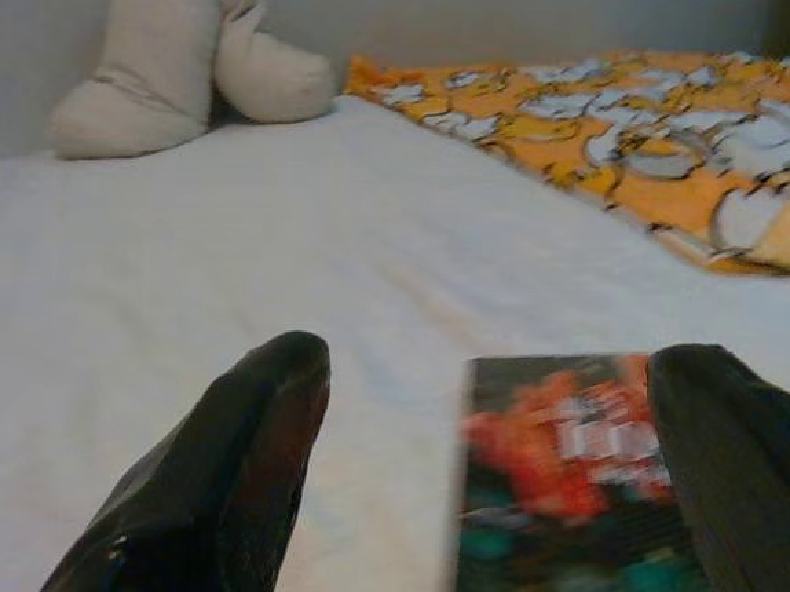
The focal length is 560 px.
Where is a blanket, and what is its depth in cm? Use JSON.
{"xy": [739, 157], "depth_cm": 63.4}
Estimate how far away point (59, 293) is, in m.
0.486
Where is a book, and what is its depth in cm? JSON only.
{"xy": [574, 547], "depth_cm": 24.1}
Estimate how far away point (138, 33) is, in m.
0.860
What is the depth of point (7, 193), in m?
0.743
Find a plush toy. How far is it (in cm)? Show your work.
Pixel: (178, 33)
Edge pixels: (98, 68), (329, 68)
Size in the image = 329 - 98 = 231 px
Physical size ≈ 35.4 cm
Distance from the camera = focal length × physical size / size in the image = 560 × 35.4 / 231 = 85.8 cm
